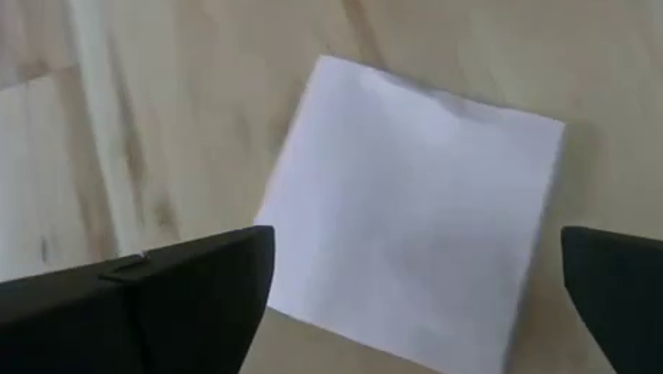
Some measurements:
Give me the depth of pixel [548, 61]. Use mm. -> 146 millimeters
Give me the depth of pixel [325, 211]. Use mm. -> 147 millimeters
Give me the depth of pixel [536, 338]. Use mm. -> 132 millimeters
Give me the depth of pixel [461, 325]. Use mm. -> 136 millimeters
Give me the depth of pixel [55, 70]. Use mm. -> 169 millimeters
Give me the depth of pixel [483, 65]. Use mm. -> 149 millimeters
